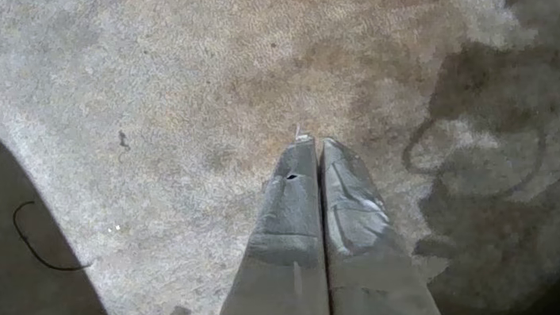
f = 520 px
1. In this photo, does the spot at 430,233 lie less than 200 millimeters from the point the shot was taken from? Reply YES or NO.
NO
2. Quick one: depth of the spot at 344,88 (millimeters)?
496
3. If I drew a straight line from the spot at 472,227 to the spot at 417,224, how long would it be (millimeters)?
54
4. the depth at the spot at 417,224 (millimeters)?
515
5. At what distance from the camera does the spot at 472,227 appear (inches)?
20.2
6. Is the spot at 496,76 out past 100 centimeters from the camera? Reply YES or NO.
NO
